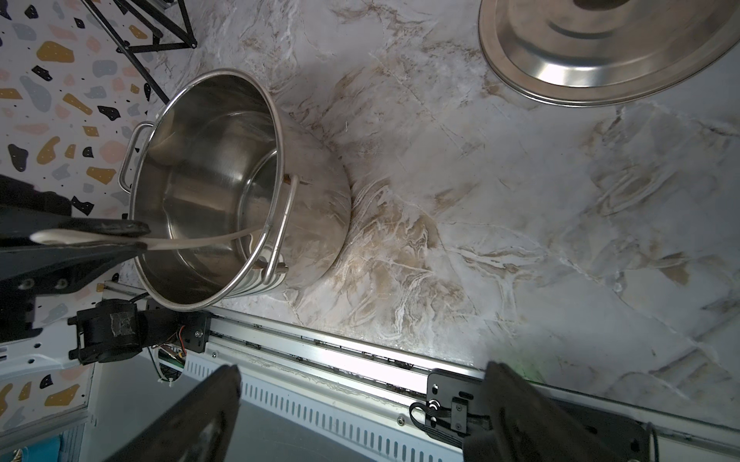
In the end effector's frame, what is the left/right and up/down move toward the steel lid?
23.4 centimetres to the right and 12.5 centimetres up.

How far is the fingertip position from the large steel pot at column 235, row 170?
44.9 centimetres.

What is the projected distance from the fingertips to the steel lid along the approach direction?
28.3 centimetres.

